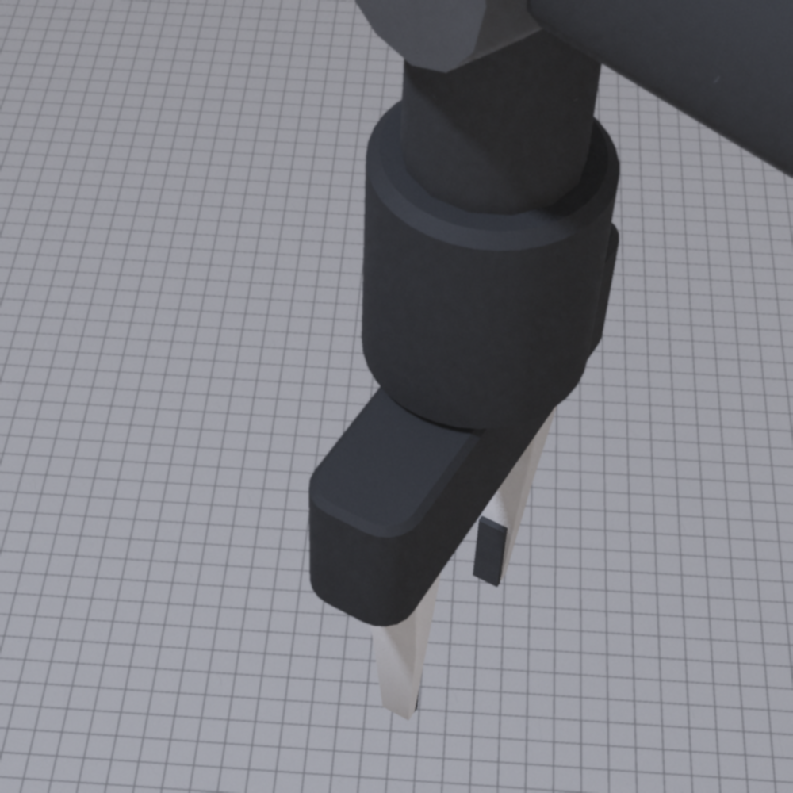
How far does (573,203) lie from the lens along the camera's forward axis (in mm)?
394

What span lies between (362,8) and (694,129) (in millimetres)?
1916

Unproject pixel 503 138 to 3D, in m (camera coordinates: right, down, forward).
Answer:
(0.023, -0.054, 0.374)

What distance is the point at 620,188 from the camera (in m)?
2.144

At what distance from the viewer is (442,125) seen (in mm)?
377

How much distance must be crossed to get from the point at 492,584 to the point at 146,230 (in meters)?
1.557

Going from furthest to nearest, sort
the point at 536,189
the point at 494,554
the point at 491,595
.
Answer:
the point at 491,595 > the point at 494,554 > the point at 536,189

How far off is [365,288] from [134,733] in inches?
49.70

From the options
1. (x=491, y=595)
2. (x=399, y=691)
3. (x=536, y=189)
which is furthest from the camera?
(x=491, y=595)

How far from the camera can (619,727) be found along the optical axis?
1.638m

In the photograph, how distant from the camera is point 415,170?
0.395 meters

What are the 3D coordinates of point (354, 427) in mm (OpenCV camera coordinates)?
(-10, 8, 439)

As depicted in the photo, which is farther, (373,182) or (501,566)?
(501,566)

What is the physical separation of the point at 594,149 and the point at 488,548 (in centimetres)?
19.1

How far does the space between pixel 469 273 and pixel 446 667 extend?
4.318 ft

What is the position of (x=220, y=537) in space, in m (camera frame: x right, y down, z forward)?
(-0.176, 0.141, 1.778)

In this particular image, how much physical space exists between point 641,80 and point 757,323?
1717mm

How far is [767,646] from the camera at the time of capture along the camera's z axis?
1702 millimetres

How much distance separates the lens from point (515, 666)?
5.516ft

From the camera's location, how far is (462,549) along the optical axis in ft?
5.816

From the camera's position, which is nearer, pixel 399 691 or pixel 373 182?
pixel 373 182

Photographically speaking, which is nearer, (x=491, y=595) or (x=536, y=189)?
(x=536, y=189)

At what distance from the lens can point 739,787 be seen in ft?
5.245
